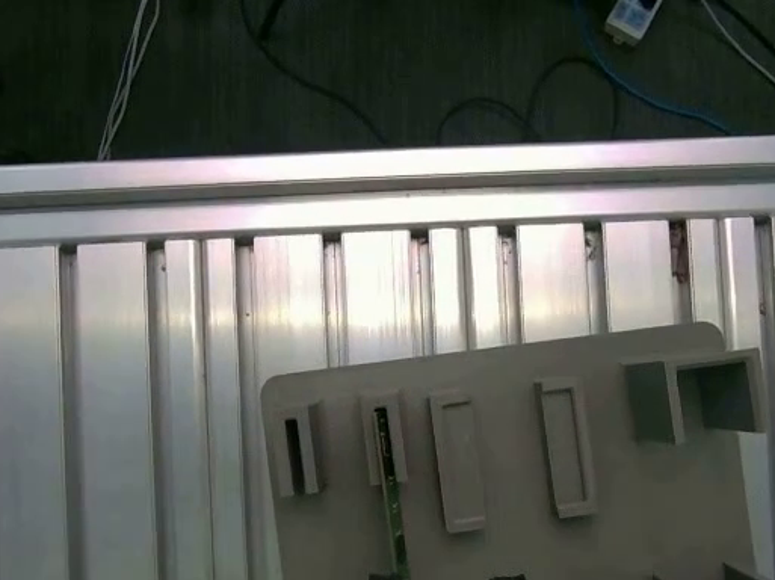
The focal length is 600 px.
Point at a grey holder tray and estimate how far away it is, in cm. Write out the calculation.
Position in the image: (570, 464)
Opposite edges: (283, 562), (745, 503)
Apparent size = √((745 - 283)² + (562 - 503)²) = 466 px
True size ≈ 20.5 cm
Distance = focal length · true size / apparent size = 600 · 20.5 / 466 = 26.4 cm
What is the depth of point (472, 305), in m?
0.272
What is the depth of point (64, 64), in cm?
112.4
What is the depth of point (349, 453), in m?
0.259
